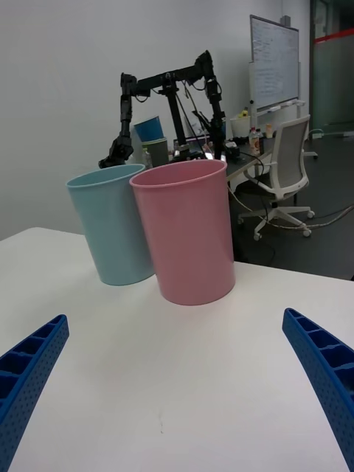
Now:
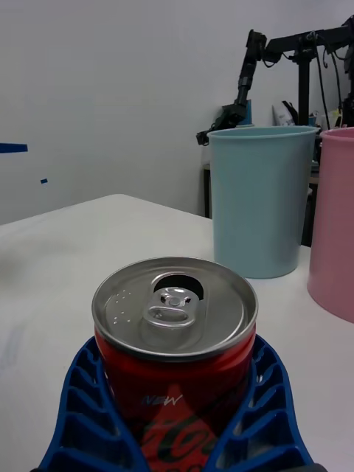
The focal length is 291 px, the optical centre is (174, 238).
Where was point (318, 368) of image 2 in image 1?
[145, 340]
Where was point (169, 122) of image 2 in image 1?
[84, 147]
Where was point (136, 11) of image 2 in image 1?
[31, 52]
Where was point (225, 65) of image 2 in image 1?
hidden
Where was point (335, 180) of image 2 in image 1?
[141, 211]
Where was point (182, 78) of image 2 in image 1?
[89, 105]
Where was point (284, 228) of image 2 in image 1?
[135, 244]
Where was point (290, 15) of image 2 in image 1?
[182, 35]
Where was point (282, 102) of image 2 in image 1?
[192, 111]
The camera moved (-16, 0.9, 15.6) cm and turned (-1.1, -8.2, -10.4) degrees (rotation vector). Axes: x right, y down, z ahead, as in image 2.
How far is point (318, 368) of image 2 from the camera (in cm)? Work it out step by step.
Match in image 1: (145, 340)
Lens distortion: small
Corrected for the turn = (145, 340) rotated by (1.1, 8.2, 10.4) degrees = (169, 330)
Parallax in x = 169 - 318 = -149 px
Pixels from centre = 169 - 174 = -5 px
Depth = (focal length * move right - pixels from centre * move ahead) / parallax = (291 * (-16) - (-5) * 15.6) / (-149) = (-4656 - (-78)) / (-149) = -4578 / (-149) = 30.7 cm
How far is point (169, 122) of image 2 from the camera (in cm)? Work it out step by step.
Match in image 1: (84, 147)
Lens distortion: small
Corrected for the turn = (84, 147) rotated by (1.1, 8.2, 10.4) degrees = (145, 133)
Parallax in x = 145 - 169 = -24 px
Pixels from centre = 145 - 174 = -29 px
Depth = (focal length * move right - pixels from centre * move ahead) / parallax = (291 * (-16) - (-29) * 15.6) / (-24) = (-4656 - (-452.4)) / (-24) = -4203.6 / (-24) = 175.2 cm
